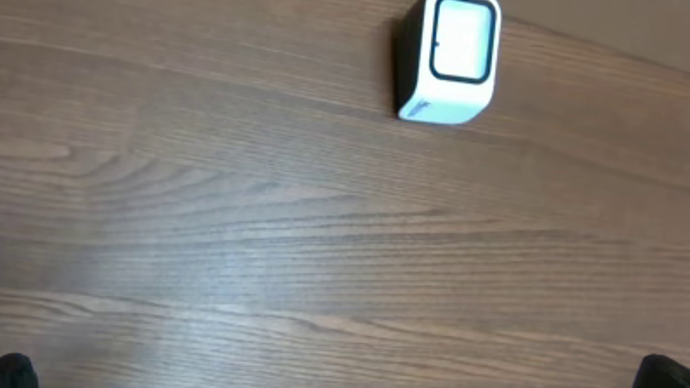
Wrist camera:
- Does the gap between the lens and the point at (157, 324) exceed 30 centimetres?
- yes
- Does the gap between the lens and the point at (570, 37) exceed 160 centimetres?
- no
- Does the gap between the lens and the point at (657, 140) exceed 60 centimetres?
- yes
- Does the gap between the lens and the point at (251, 21) exceed 25 centimetres?
- yes
- Does the gap between the lens and the point at (536, 171) exceed 100 centimetres?
- no
